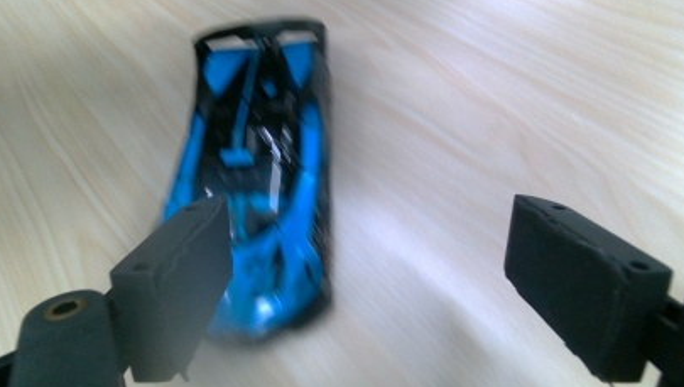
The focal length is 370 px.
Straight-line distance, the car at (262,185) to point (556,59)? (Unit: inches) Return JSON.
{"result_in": 6.7}
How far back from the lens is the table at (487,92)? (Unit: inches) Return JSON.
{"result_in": 7.5}
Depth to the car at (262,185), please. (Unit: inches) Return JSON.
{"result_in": 5.6}
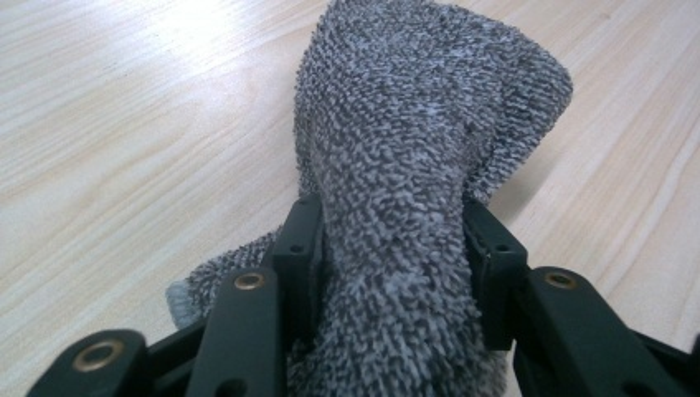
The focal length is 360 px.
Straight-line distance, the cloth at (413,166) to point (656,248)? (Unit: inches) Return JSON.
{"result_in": 4.7}
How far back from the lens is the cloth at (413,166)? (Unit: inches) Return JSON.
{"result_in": 3.1}
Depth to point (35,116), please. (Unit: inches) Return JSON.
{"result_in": 6.1}
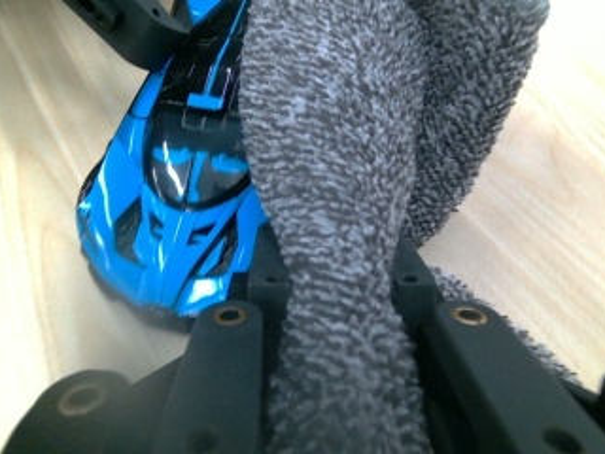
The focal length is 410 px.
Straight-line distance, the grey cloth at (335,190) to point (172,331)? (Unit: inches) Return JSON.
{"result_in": 3.2}
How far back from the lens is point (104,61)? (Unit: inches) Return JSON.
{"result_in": 7.2}
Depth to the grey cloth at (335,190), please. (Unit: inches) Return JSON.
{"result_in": 3.1}
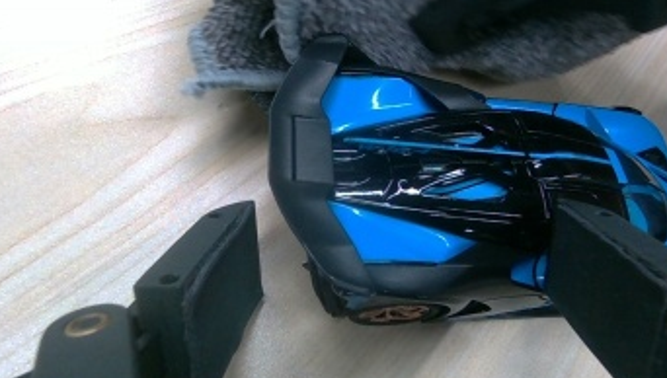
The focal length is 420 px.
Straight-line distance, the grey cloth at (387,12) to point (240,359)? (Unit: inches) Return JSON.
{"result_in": 4.1}
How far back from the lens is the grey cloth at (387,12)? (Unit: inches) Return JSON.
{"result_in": 5.0}
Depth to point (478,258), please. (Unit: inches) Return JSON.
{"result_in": 3.3}
